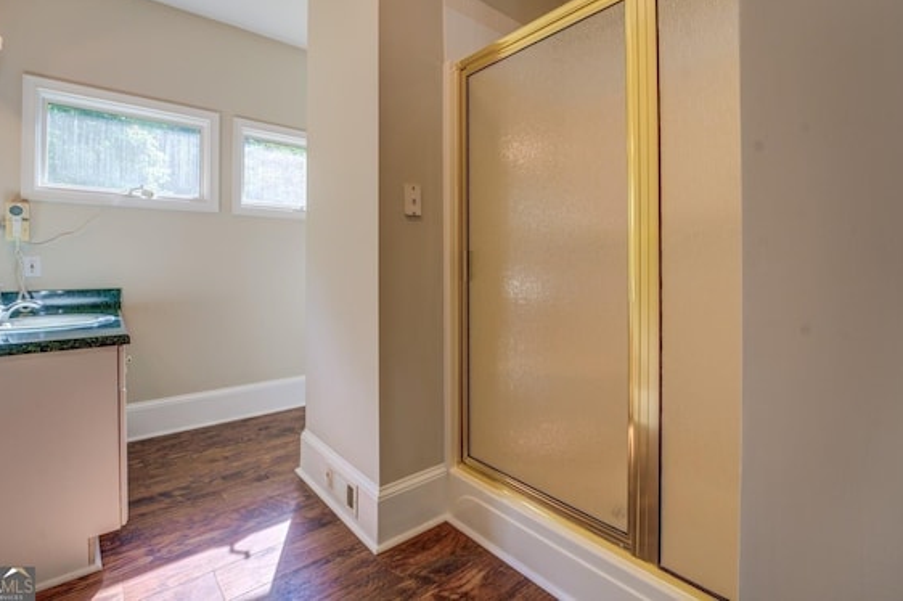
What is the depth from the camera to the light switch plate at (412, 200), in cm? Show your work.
Opposite edges: (412, 183), (413, 217)
Physical size parallel to the image plane ≈ 13.9 cm
Apparent size = √((413 - 412)² + (217 - 183)²) = 34 px
Focal length ≈ 400 px
Depth = focal length · physical size / apparent size = 400 · 13.9 / 34 = 163.5 cm
